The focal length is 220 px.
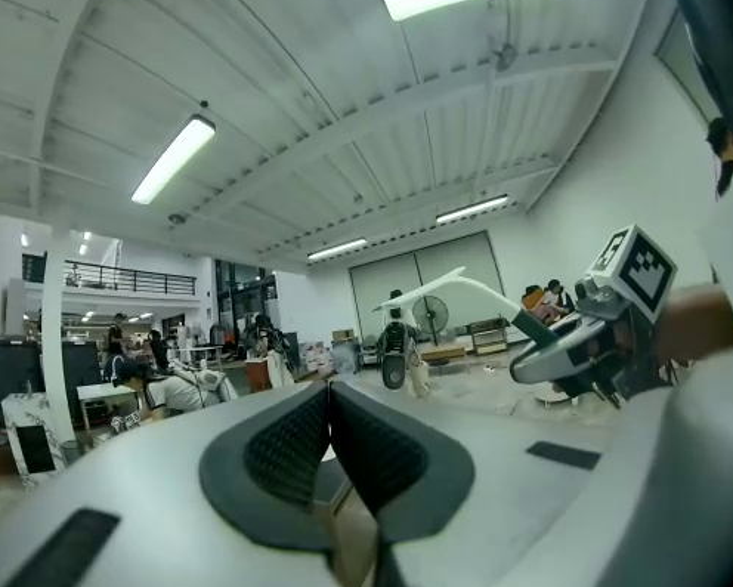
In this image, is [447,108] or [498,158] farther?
[498,158]

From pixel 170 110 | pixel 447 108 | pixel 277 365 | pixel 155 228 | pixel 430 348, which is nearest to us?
pixel 170 110

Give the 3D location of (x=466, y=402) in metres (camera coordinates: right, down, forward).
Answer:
(1.236, 1.332, 2.574)

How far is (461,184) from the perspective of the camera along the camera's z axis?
3105mm

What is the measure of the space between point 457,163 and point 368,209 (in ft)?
4.88

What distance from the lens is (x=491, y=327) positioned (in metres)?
4.72

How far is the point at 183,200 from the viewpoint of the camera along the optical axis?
195.9cm

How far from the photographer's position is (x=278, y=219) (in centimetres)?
312.8

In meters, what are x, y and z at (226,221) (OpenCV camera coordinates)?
(-2.002, -1.040, 2.722)

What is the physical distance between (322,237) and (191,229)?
2213 millimetres

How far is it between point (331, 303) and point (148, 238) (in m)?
4.10

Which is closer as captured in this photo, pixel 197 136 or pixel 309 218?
pixel 197 136

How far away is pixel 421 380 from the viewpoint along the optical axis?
3111 mm

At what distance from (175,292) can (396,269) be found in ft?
21.16

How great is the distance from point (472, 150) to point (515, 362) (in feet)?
9.95

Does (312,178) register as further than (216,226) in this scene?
No

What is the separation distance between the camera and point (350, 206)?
322.9 centimetres

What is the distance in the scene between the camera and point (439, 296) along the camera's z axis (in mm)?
5217

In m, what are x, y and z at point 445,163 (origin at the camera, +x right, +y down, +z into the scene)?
(1.062, -1.633, 2.572)

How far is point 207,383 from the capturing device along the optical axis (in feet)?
4.58

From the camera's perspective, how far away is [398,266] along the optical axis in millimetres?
5369

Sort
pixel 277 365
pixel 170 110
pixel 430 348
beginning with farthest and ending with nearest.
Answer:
1. pixel 430 348
2. pixel 277 365
3. pixel 170 110

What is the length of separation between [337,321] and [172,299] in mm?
5060
